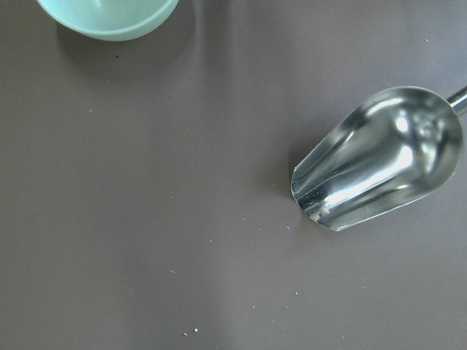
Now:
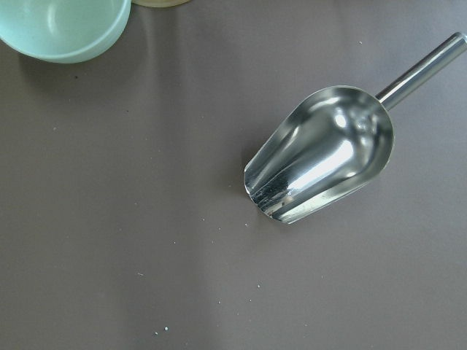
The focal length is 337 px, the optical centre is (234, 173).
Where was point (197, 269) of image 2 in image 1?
[232, 270]
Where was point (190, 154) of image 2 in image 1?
[233, 148]
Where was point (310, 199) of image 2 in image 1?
[360, 206]
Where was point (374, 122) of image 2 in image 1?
[440, 128]
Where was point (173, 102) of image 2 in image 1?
[219, 91]
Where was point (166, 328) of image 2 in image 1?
[195, 329]
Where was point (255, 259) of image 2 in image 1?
[295, 265]
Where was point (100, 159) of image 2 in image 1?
[137, 146]
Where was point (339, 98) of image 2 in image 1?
[404, 99]
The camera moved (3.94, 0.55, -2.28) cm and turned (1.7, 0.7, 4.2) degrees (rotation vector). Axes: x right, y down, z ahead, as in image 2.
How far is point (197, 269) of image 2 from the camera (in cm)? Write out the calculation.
In image 1: (232, 270)
Lens distortion: small
With the camera's turn undone = (232, 270) rotated by (-1.7, -0.7, -4.2) degrees = (235, 281)
Disparity in x = 235 - 197 = 38 px
Pixels from centre = 235 - 234 = 1 px
Depth = (focal length × move right - pixels from centre × move ahead) / disparity = (337 × 3.94 - 1 × (-2.28)) / 38 = (1327.78 - (-2.28)) / 38 = 1330.06 / 38 = 35.0 cm
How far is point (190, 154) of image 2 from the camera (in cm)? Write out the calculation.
In image 1: (233, 148)
Lens distortion: small
With the camera's turn undone = (233, 148) rotated by (-1.7, -0.7, -4.2) degrees = (227, 158)
Disparity in x = 227 - 190 = 37 px
Pixels from centre = 227 - 234 = -7 px
Depth = (focal length × move right - pixels from centre × move ahead) / disparity = (337 × 3.94 - (-7) × (-2.28)) / 37 = (1327.78 - 15.96) / 37 = 1311.82 / 37 = 35.5 cm
